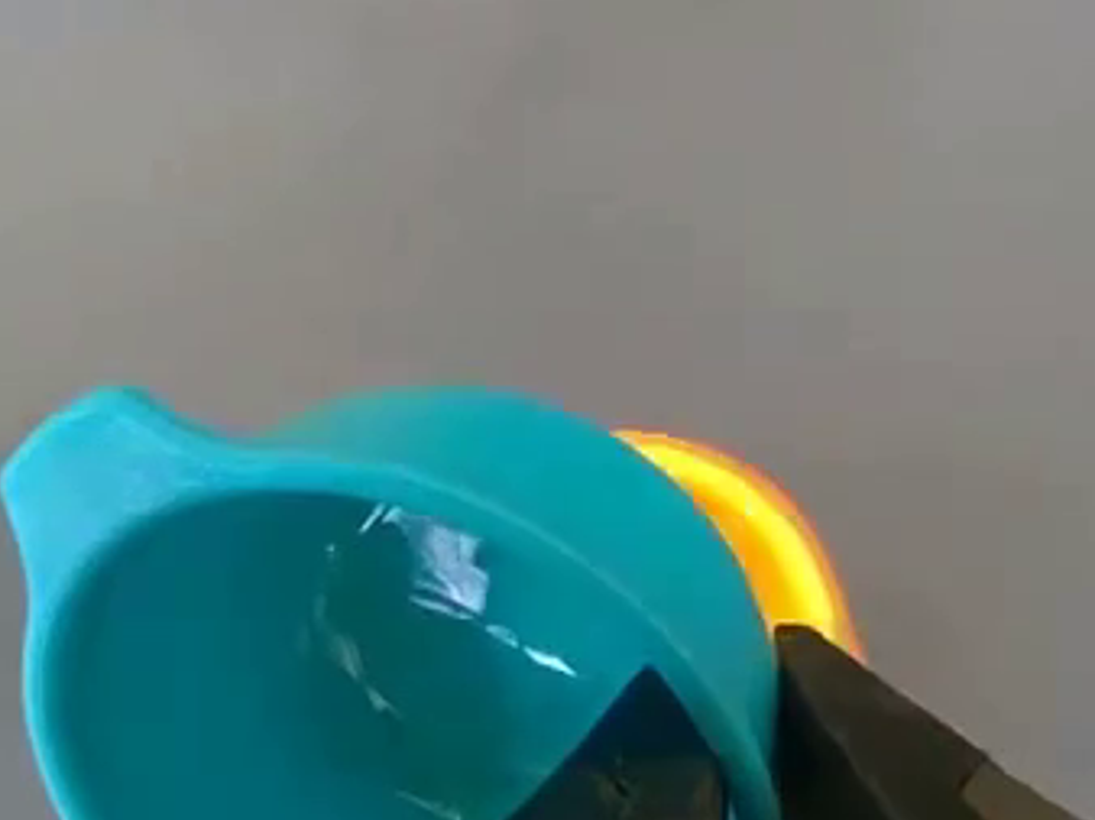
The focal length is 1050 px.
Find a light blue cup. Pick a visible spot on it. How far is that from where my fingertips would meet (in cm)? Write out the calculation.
Where the fingertips would meet: pixel (748, 670), depth ≈ 11.0 cm
Light blue cup: pixel (357, 601), depth ≈ 12.0 cm
Ahead = object depth - fingertip depth = 12.0 - 11.0 = 1.0 cm
Right of the fingertips ≈ -4.4 cm
Down from the fingertips ≈ -0.6 cm
Straight-line distance = √(ahead² + right² + down²) = √(1.0² + (-4.4)² + (-0.6)²) = 4.6 cm
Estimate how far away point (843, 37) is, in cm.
27.1
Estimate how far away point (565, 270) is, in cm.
25.2
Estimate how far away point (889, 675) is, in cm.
23.3
